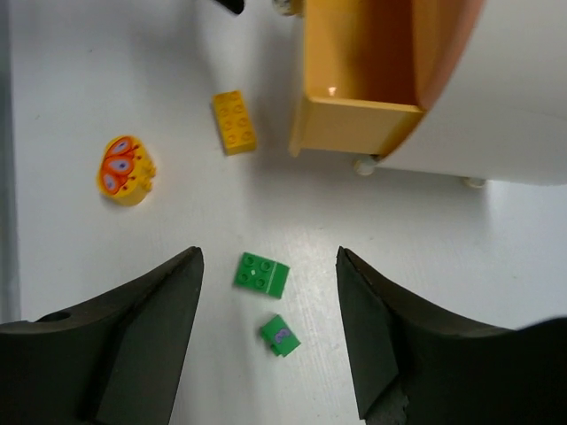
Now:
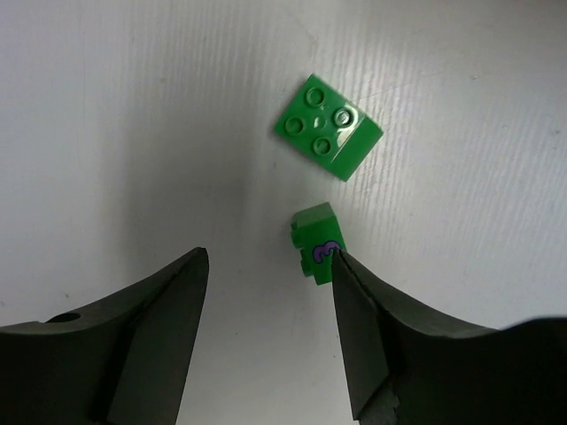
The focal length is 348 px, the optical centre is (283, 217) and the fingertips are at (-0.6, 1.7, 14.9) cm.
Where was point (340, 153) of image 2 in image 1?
[271, 283]
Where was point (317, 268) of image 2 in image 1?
[280, 346]
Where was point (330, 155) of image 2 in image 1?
[266, 285]
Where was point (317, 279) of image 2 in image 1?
[282, 352]
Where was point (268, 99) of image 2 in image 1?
[226, 271]
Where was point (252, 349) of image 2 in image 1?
out of view
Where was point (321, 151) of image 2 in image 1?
[261, 285]
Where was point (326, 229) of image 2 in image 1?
[277, 322]
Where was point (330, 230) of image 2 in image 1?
[280, 322]
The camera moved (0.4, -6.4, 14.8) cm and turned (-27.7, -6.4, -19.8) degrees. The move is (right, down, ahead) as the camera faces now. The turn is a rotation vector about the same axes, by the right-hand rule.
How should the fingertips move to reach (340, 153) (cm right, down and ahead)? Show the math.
Match in image 1: (271, 283)
Lens distortion: small
With the camera's turn undone = (271, 283) rotated by (27.7, 6.4, 19.8) degrees = (318, 113)
Parallax in y = 113 - 153 = -40 px
Pixels from centre = 113 - 217 = -104 px
Depth = (focal length * move down - pixels from centre * move ahead) / parallax = (348 * (-6.4) - (-104) * 14.8) / (-40) = (-2227.2 - (-1539.2)) / (-40) = -688 / (-40) = 17.2 cm
Right of the camera = (x - centre x) * depth / focal length = (340 - 283) * 17.2 / 348 = 2.8 cm
Down from the camera = (y - centre y) * depth / focal length = (153 - 217) * 17.2 / 348 = -3.2 cm
From the fingertips = (right, down, depth) - fingertips = (2.8, -3.2, 17.2) - (-0.6, 1.7, 14.9) = (3.4, -4.9, 2.3) cm
Is that point where the fingertips would close? no
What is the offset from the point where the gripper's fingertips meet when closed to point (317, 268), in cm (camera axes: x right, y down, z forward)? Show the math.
Match in image 1: (280, 346)
Lens distortion: small
With the camera's turn undone = (280, 346) rotated by (27.7, 6.4, 19.8) degrees = (305, 174)
Parallax in y = 174 - 268 = -94 px
Pixels from centre = 174 - 217 = -43 px
Depth = (focal length * move down - pixels from centre * move ahead) / parallax = (348 * (-6.4) - (-43) * 14.8) / (-94) = (-2227.2 - (-636.4)) / (-94) = -1590.8 / (-94) = 16.9 cm
Right of the camera = (x - centre x) * depth / focal length = (317 - 283) * 16.9 / 348 = 1.7 cm
Down from the camera = (y - centre y) * depth / focal length = (268 - 217) * 16.9 / 348 = 2.5 cm
From the fingertips = (right, down, depth) - fingertips = (1.7, 2.5, 16.9) - (-0.6, 1.7, 14.9) = (2.3, 0.8, 2.0) cm
Is that point where the fingertips would close? no
